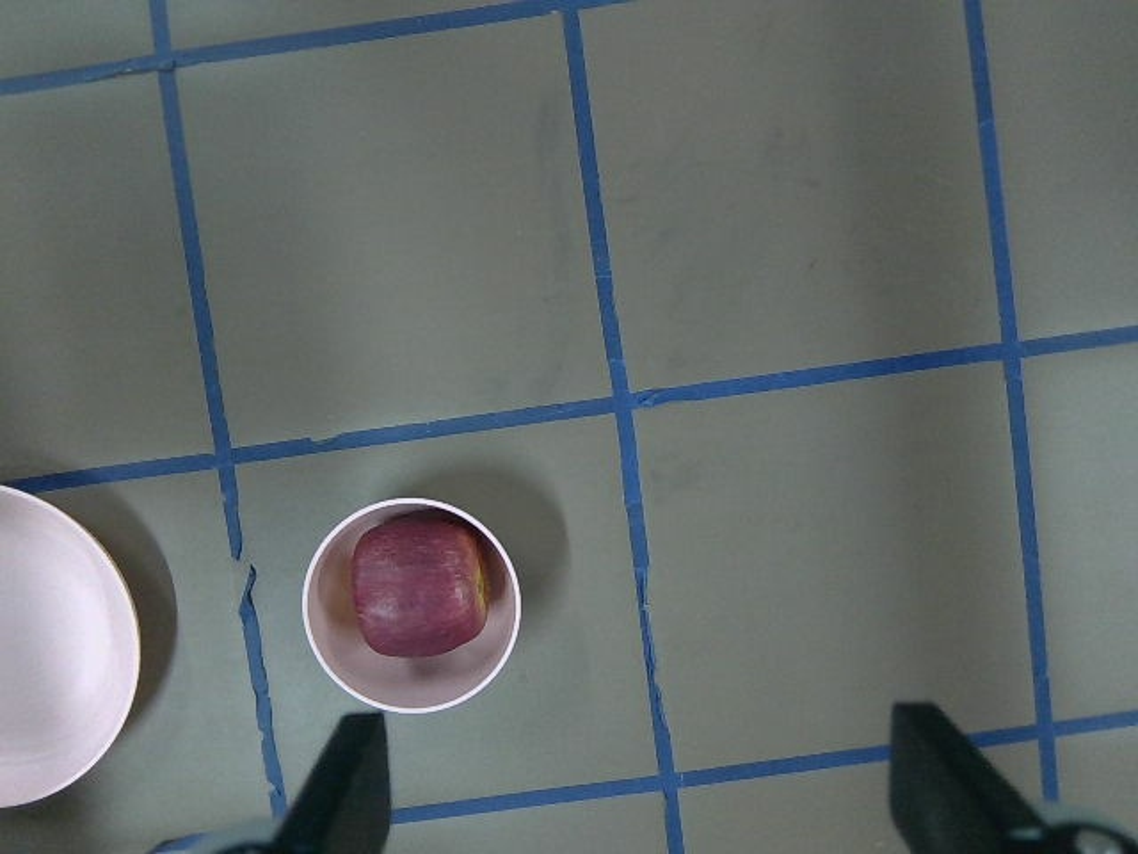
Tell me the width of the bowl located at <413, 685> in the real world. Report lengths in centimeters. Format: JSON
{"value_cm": 12.6}
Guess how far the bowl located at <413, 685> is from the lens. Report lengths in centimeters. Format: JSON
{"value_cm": 48.9}
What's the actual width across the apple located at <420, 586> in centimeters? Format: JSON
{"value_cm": 7.6}
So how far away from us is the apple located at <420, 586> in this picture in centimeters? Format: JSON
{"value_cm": 46.2}
